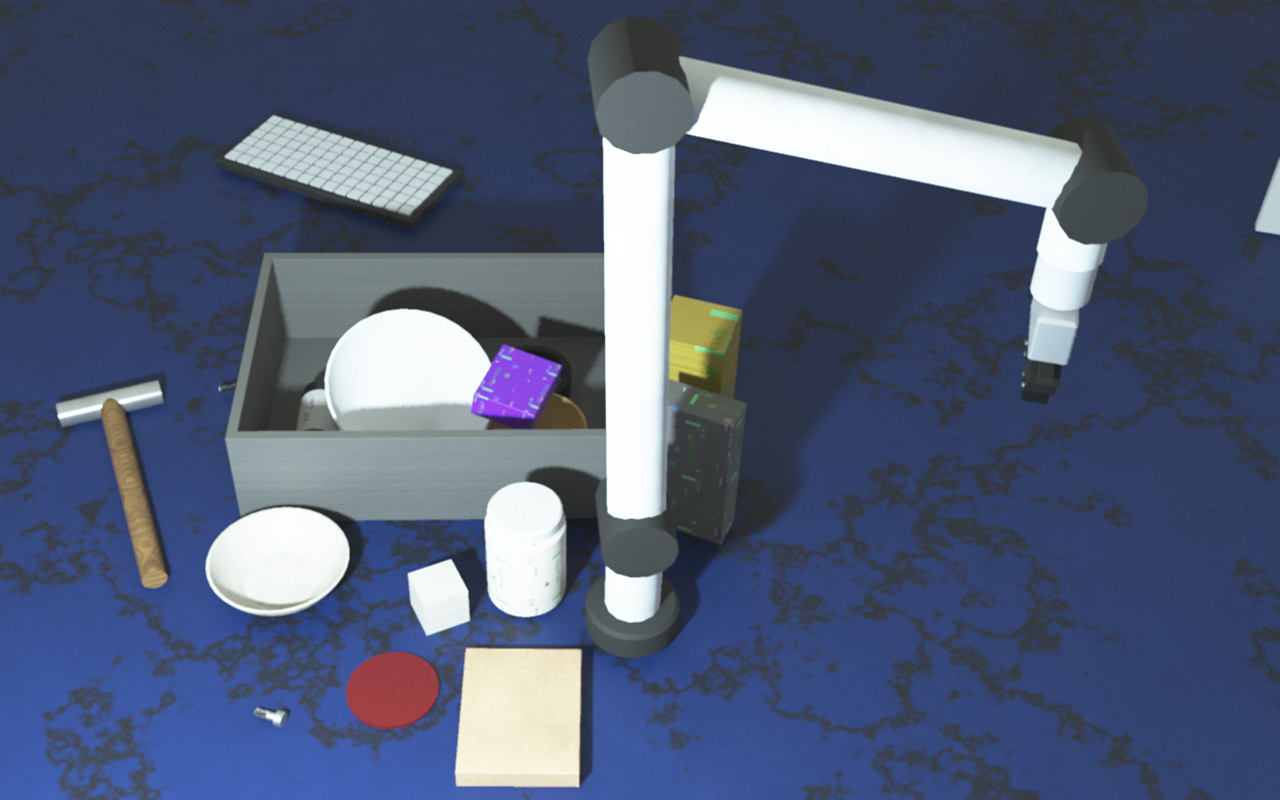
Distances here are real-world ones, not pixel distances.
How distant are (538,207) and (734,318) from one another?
537mm

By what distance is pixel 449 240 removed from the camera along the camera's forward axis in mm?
2018

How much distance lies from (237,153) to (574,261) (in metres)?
0.580

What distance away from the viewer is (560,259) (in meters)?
1.803

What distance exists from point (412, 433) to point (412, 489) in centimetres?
7.5

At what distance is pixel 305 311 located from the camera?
6.032 feet

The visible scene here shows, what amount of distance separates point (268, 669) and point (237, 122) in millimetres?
958

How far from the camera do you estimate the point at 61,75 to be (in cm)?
227.1

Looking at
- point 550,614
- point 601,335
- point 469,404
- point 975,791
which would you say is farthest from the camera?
point 601,335

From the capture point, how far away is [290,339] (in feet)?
6.111

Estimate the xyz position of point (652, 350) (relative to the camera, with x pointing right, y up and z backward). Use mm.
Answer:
(10, 40, -1296)

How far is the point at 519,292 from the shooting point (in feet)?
6.015

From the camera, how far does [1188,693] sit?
153.1 cm

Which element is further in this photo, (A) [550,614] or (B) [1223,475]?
(B) [1223,475]

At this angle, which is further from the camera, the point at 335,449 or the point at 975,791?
the point at 335,449

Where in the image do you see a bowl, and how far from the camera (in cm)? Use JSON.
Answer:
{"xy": [277, 561], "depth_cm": 160.9}

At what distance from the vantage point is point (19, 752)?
1.438m

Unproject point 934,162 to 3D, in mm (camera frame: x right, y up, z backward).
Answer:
(222, 179, -1196)
